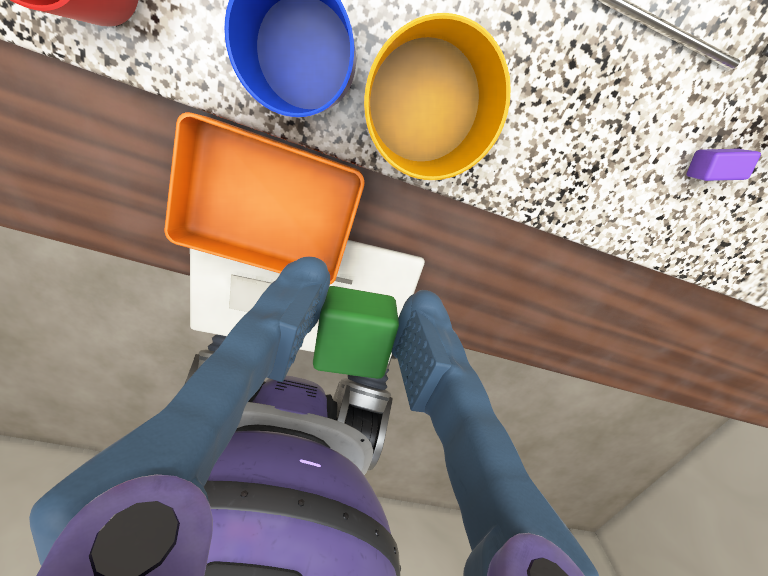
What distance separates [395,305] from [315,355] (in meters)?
0.037

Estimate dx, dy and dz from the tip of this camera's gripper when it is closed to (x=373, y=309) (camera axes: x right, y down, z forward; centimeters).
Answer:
(0.5, 0.1, -0.5)

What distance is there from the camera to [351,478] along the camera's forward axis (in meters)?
0.488

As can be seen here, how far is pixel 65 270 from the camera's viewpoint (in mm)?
1127

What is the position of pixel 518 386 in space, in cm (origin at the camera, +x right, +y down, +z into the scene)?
(57.8, 42.3, 145.9)

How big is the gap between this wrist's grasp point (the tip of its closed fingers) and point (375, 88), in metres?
0.190

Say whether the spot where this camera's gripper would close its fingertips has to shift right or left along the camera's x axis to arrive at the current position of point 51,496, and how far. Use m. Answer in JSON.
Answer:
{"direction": "left", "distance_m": 0.037}

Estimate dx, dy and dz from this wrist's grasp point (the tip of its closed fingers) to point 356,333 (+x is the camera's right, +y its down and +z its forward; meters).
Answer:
(-0.001, 0.009, -0.008)

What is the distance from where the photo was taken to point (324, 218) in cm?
30.5

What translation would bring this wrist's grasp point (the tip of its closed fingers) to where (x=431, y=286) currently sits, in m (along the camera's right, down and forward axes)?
(0.058, -0.009, 0.220)

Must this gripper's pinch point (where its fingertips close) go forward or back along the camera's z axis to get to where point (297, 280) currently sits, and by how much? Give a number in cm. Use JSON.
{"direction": "back", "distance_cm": 2.2}

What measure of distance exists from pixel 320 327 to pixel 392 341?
0.028m

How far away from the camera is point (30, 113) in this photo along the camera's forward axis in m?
0.267

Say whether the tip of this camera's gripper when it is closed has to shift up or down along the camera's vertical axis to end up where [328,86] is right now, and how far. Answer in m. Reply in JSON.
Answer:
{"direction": "up", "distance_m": 0.154}

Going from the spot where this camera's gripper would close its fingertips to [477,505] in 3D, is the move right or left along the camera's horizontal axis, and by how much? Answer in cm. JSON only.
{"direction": "right", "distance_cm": 3.0}

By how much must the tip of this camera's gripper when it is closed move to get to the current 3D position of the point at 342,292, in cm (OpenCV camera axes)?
(-0.8, -0.6, 0.1)

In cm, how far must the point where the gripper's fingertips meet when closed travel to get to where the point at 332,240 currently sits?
18.9

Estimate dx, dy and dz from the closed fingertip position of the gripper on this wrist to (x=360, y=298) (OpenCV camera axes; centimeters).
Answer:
(-0.1, -0.3, 0.0)

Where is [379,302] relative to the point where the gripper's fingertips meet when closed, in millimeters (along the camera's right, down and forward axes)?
(7, -2, 0)

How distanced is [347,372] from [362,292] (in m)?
0.033
